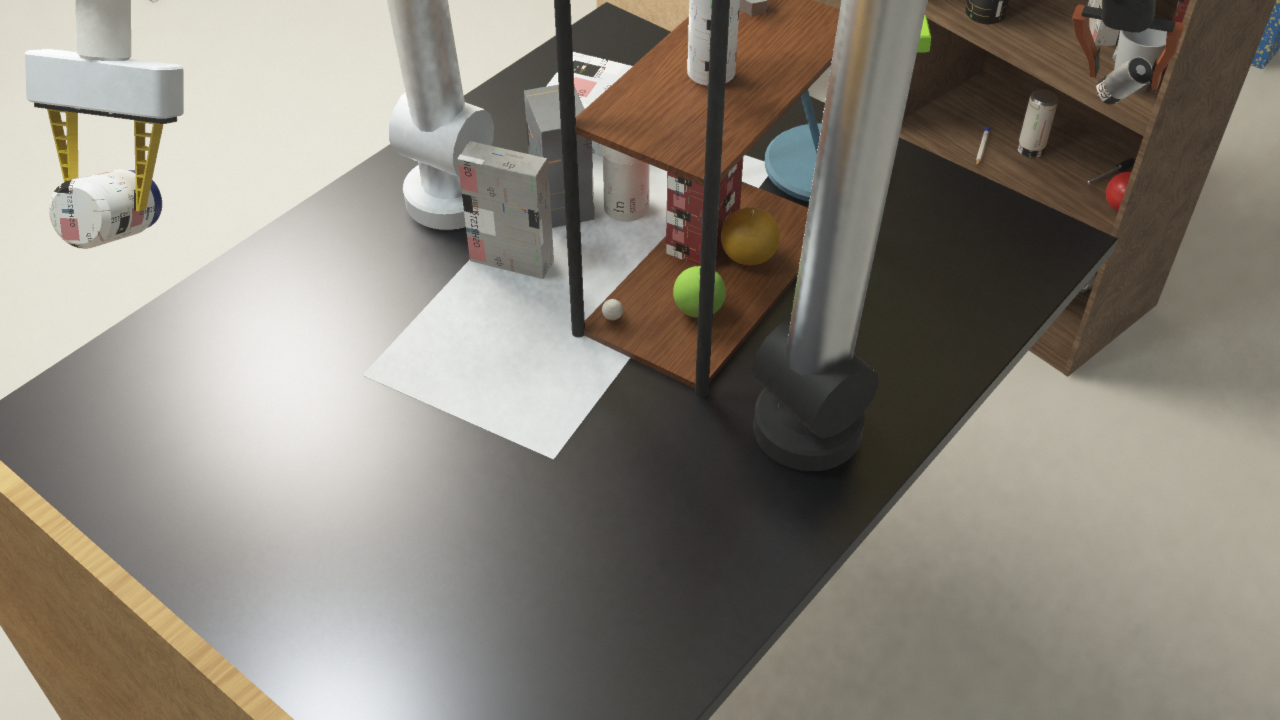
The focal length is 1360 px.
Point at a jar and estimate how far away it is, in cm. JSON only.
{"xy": [101, 209], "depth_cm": 123.7}
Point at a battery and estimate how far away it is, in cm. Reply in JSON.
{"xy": [1124, 80], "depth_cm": 150.8}
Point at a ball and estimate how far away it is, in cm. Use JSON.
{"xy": [612, 309], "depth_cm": 166.4}
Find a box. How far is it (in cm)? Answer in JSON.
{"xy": [507, 209], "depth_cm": 167.8}
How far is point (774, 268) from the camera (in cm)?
174.7
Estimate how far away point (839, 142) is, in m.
1.244
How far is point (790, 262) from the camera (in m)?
1.755
